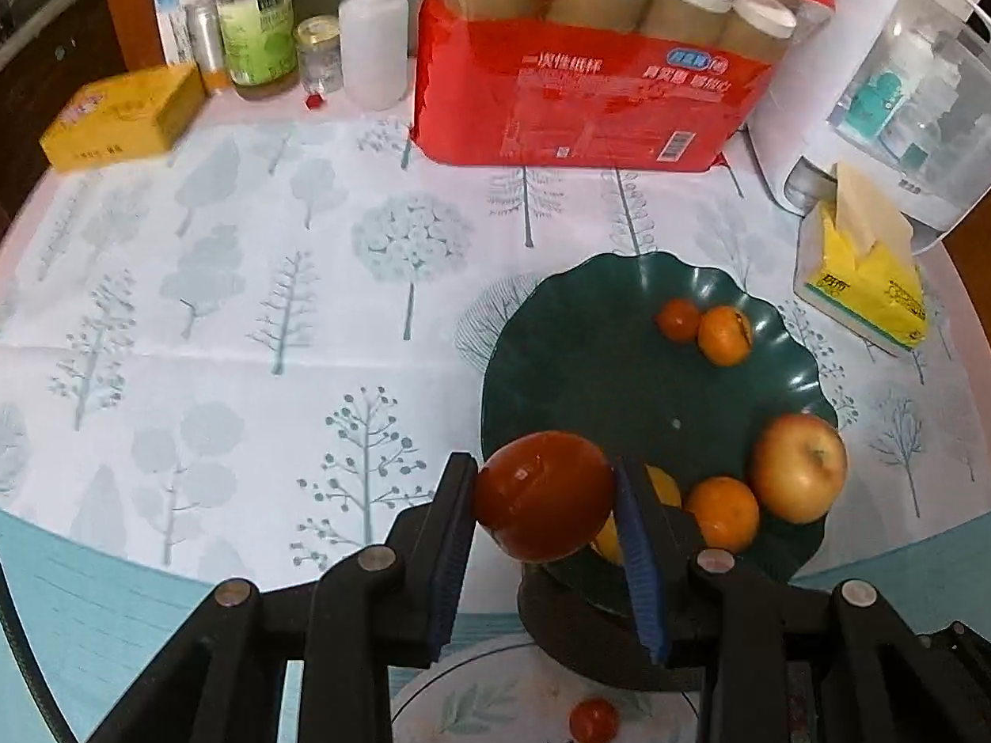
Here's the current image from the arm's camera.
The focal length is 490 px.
**Question:** Is the red jar pack near x=579, y=104 a place that the smooth red fruit near x=542, y=491 reaches by moving closer to the camera or farther from the camera?
**Answer:** Farther

**Question:** Which way, closer to the camera or farther from it, must the dark green plate near x=590, y=346 be carried to arrive at the small red tomato near x=593, y=720?
**Answer:** Closer

**Question:** To bring the red jar pack near x=579, y=104 to the yellow tissue pack near x=865, y=278, is the motion to the right or to the left in the image?
**Answer:** Right

**Question:** can you tell me if the small red tomato near x=593, y=720 is down or up from the smooth red fruit near x=542, y=491 in the picture?
**Answer:** Down

**Question:** If the robot picked up the yellow tissue pack near x=865, y=278, would it need to carry it left or right to reach the dark green plate near x=590, y=346?
**Answer:** Left

**Question:** Is the yellow tissue pack near x=865, y=278 to the left or right of the dark long fruit near x=590, y=633 in the image?
**Answer:** Right

